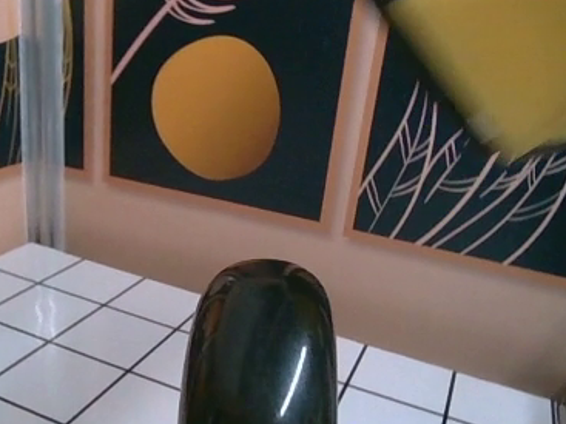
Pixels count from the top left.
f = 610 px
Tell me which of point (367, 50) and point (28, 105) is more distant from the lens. point (28, 105)
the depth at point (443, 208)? about 71.3 cm
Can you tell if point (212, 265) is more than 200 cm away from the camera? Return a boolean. false
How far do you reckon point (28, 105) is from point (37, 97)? about 1.7 cm
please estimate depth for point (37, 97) about 82.3 cm
